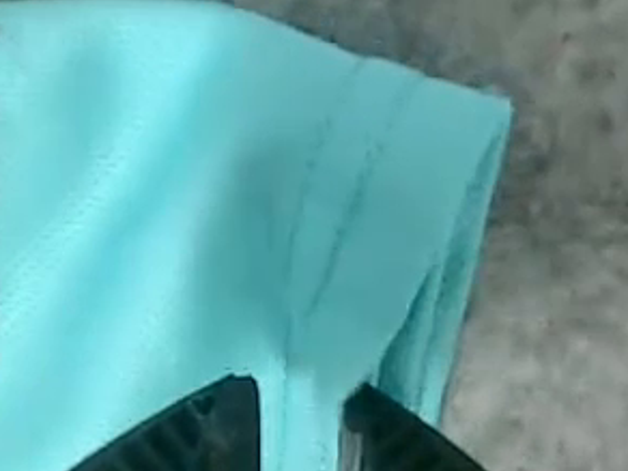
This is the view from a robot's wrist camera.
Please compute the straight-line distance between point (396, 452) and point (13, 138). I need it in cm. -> approx 5.8 centimetres
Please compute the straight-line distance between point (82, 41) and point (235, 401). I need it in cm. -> approx 4.7 centimetres
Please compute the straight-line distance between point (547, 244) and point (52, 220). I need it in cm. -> approx 6.4 centimetres
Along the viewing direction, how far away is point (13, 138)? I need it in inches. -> It's about 4.5 inches away.
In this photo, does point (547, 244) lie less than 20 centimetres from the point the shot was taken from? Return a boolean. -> true
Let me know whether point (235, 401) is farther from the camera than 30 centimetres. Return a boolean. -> false
